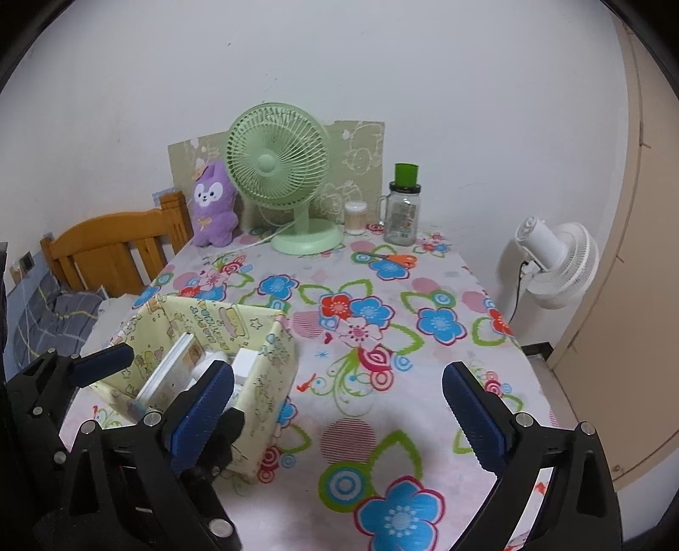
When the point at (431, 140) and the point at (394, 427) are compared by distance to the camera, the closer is the point at (394, 427).
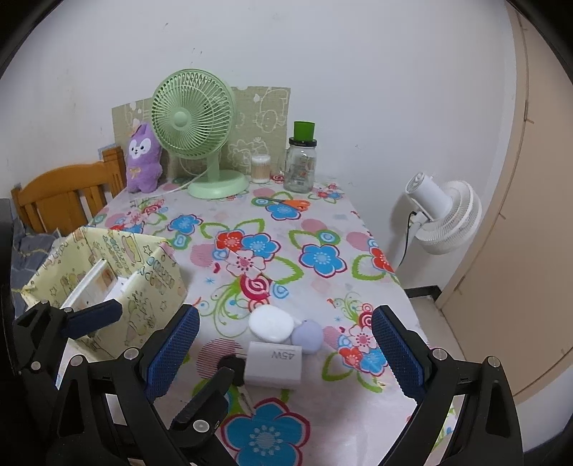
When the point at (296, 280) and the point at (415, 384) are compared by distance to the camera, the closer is the point at (415, 384).
